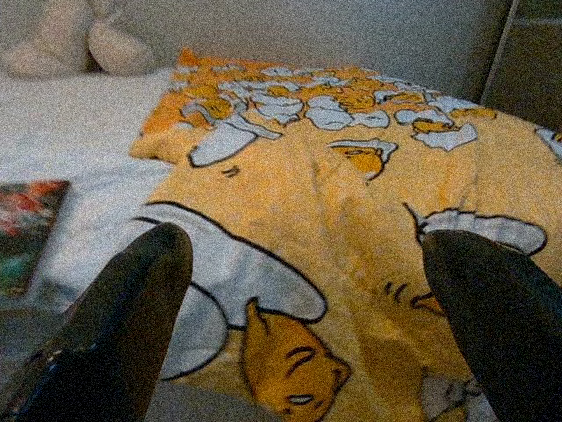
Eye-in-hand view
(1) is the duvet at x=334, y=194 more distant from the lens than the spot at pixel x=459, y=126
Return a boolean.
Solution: false
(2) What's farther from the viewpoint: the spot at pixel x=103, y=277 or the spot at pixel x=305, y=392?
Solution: spot at pixel x=305, y=392
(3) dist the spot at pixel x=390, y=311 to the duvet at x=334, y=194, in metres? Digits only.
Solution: 0.153
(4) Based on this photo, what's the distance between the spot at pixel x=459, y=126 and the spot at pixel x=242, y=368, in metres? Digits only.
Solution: 0.637
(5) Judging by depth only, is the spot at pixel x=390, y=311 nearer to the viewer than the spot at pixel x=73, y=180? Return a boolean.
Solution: true
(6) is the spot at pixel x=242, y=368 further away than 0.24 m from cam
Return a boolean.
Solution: true
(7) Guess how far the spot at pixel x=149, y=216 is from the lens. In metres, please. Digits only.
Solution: 0.410
